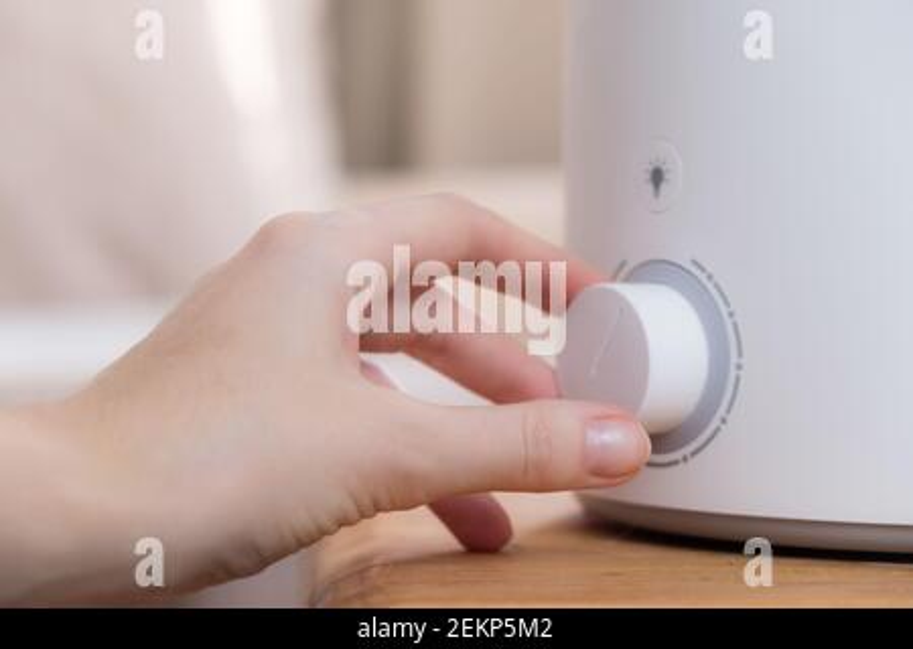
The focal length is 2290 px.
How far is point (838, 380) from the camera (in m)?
0.510
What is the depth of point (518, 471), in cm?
49.5
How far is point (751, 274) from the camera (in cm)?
52.1
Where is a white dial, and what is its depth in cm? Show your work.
Pixel: (636, 351)
Edges: (569, 311), (700, 394)
Size in pixels = sqrt((700 - 569)^2 + (394 - 311)^2) = 155 px
Physical size: about 3.6 cm
Distance = focal length * physical size / size in pixels = 2290 * 3.6 / 155 = 53.2 cm
